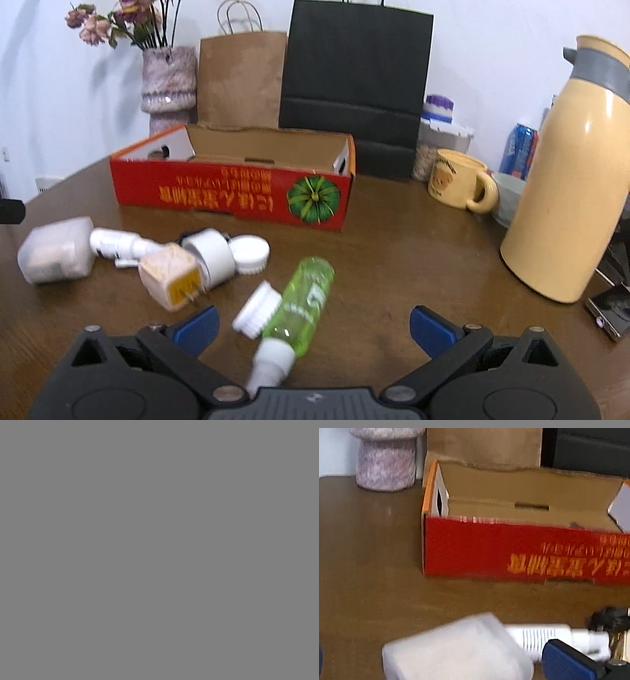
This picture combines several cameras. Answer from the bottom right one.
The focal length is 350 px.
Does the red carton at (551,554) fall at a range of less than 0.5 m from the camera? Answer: yes
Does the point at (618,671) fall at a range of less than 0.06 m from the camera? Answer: no
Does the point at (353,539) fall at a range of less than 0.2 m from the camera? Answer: no
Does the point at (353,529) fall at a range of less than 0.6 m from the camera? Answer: yes
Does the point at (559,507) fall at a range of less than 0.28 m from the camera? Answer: no
